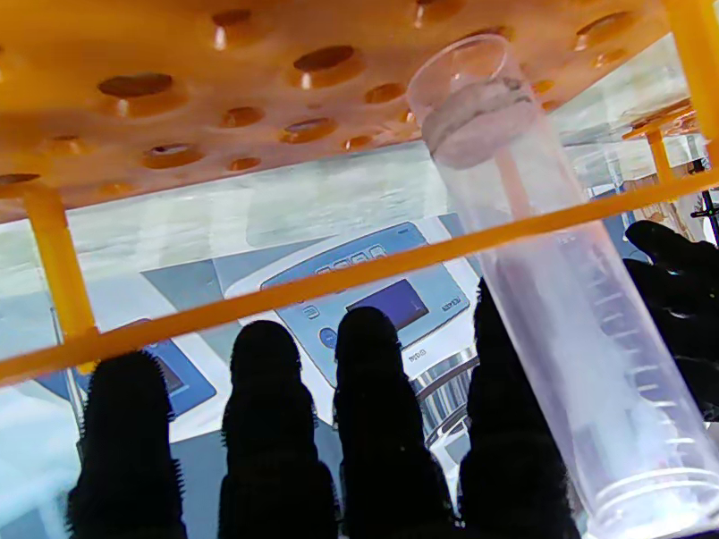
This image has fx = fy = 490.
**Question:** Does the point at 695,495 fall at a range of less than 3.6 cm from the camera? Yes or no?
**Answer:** no

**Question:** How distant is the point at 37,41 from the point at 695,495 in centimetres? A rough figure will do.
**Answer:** approx 13 cm

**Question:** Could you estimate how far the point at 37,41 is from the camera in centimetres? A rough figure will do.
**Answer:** It's roughly 8 cm from the lens.

